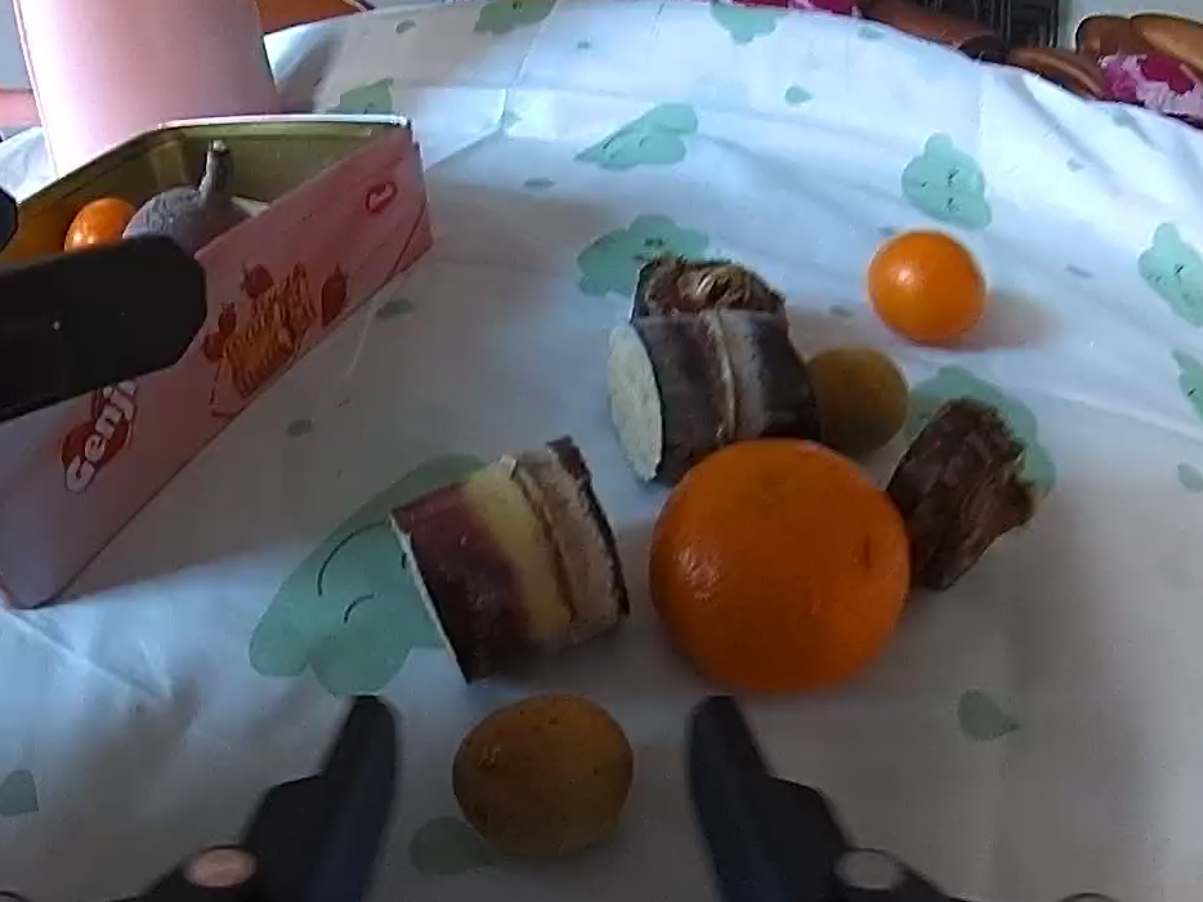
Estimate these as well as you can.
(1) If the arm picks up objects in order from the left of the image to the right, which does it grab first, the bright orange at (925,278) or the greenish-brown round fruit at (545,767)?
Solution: The greenish-brown round fruit.
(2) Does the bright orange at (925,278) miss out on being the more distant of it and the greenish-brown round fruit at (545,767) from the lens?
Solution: No.
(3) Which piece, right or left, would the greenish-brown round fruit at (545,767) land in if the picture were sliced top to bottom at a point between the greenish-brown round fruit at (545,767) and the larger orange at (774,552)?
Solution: Left.
